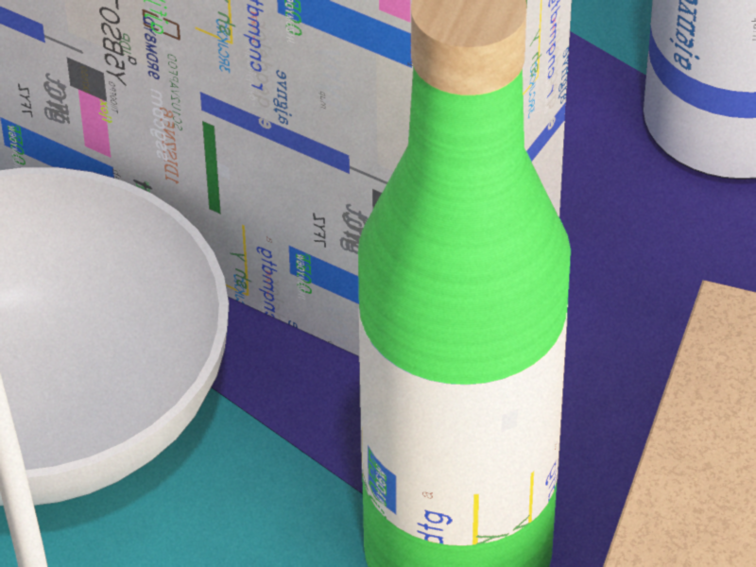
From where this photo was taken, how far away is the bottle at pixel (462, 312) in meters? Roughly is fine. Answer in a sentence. By my estimate, the bottle at pixel (462, 312) is 0.79 meters from the camera.
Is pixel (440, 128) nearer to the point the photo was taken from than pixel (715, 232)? yep
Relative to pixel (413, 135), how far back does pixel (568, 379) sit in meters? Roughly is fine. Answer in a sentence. Subtracting the depth of pixel (413, 135) from that of pixel (568, 379) gives 0.19 meters.
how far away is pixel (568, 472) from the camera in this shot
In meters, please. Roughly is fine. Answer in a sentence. Measured from the camera, pixel (568, 472) is 0.93 meters away.
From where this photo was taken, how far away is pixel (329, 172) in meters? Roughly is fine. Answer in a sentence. Pixel (329, 172) has a depth from the camera of 0.91 meters.
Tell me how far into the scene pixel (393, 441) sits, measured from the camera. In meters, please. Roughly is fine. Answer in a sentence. The depth of pixel (393, 441) is 0.84 meters.
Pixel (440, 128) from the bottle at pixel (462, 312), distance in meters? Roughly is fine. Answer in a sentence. The direct distance between pixel (440, 128) and the bottle at pixel (462, 312) works out to 0.06 meters.
